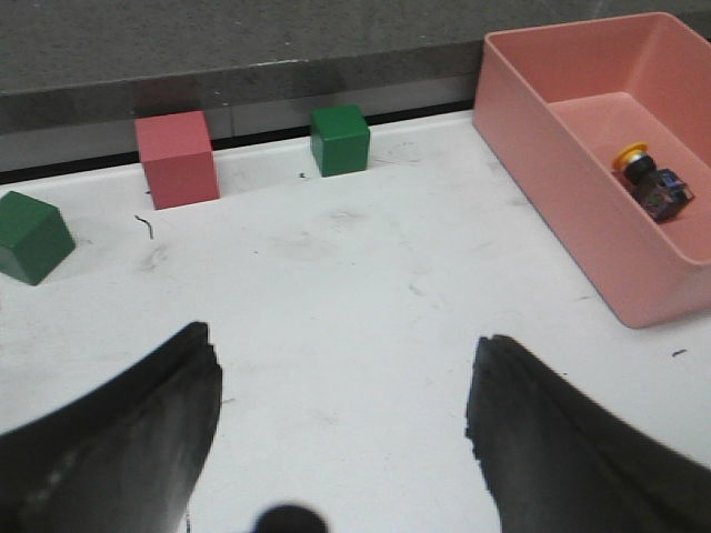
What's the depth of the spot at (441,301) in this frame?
The estimated depth of the spot at (441,301) from the camera is 18.2 inches.

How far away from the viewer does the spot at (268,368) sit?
The estimated depth of the spot at (268,368) from the camera is 16.1 inches.

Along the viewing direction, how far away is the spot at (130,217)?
Measured from the camera, the spot at (130,217) is 19.6 inches away.

